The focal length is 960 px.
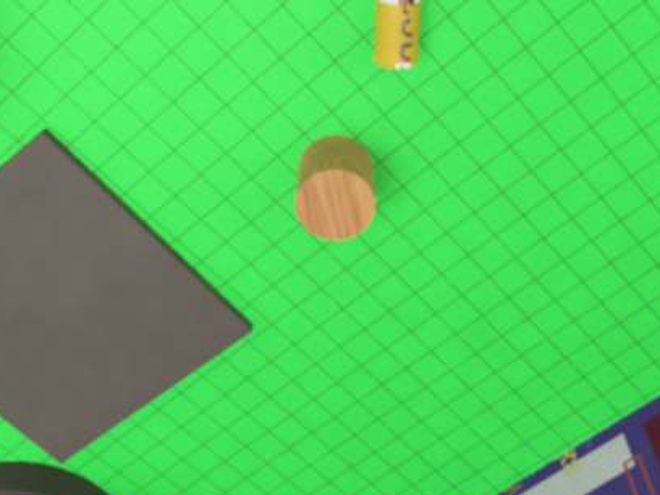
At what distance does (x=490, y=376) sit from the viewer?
0.387m

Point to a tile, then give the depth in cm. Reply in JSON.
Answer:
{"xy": [52, 301], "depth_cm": 36.4}

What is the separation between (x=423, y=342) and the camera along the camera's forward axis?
14.90 inches

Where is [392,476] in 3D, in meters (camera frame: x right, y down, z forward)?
(0.027, 0.099, 0.415)

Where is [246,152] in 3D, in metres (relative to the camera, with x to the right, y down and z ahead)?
(-0.029, -0.033, 0.338)

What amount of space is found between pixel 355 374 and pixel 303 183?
105 millimetres

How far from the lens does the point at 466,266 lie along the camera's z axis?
36.0 cm

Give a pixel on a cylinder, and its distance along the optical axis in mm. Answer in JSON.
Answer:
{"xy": [335, 188], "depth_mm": 313}

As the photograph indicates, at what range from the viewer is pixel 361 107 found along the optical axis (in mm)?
328

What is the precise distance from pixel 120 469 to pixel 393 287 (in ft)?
0.484

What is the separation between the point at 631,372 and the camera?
1.264 ft

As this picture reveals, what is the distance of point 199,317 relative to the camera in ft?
1.205

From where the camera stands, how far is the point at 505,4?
309mm

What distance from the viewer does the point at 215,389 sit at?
39.1 cm
